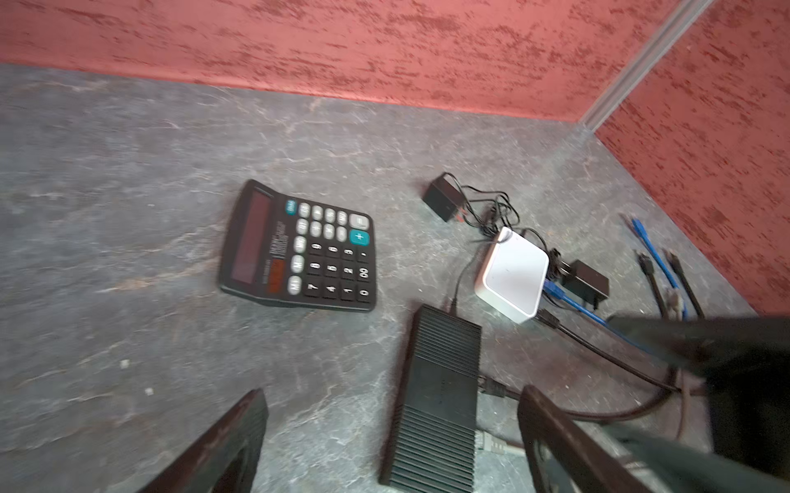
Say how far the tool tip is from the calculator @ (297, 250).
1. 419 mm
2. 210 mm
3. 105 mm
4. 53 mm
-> 2
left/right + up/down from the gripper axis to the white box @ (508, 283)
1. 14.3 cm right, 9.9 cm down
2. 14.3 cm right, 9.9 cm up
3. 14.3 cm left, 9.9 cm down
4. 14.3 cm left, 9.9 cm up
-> 1
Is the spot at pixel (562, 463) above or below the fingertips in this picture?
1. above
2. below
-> 2
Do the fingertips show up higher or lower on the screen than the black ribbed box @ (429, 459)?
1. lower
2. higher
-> 2
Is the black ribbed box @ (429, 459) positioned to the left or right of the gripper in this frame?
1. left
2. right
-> 2
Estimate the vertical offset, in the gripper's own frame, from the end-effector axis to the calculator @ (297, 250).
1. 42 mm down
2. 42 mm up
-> 1
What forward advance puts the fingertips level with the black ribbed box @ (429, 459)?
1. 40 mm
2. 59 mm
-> 2
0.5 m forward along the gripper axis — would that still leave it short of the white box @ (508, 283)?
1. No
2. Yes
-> 1
